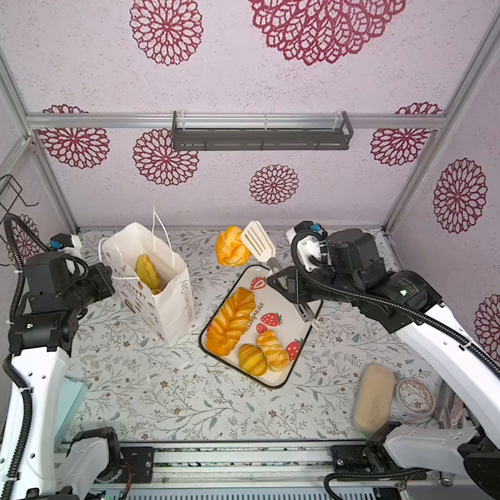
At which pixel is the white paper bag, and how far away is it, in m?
(143, 265), 0.963 m
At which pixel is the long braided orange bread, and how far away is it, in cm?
(228, 326), 95.5 cm
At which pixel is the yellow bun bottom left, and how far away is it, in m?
(252, 359), 0.872 m
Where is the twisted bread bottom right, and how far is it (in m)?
(277, 358), 0.882 m
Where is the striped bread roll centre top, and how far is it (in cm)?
(148, 274), 95.5 cm
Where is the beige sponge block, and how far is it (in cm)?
(373, 403), 80.4 cm
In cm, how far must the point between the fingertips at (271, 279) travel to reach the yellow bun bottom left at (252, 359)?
28.7
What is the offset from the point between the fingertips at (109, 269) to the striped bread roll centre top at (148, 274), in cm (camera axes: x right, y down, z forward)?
4.2, 2.2, 21.0
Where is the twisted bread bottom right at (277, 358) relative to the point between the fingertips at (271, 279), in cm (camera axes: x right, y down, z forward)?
4.7, 21.9, 19.2
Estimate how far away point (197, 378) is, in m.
0.89
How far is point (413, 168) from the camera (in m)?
1.09
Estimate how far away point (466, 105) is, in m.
0.90
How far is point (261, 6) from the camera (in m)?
0.75
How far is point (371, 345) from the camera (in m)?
0.95
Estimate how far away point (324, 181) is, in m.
1.14
